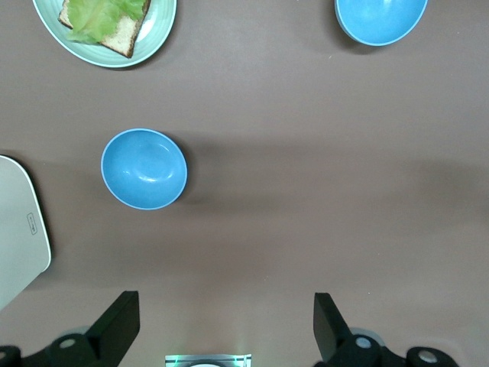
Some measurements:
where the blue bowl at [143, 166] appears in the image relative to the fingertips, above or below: above
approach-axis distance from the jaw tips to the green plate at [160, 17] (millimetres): 309
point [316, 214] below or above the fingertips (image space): above
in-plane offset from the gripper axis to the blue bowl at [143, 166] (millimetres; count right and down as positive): -171, -67
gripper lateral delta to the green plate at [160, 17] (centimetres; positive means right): -12
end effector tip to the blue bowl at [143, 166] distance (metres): 0.40
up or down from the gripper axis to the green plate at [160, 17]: up
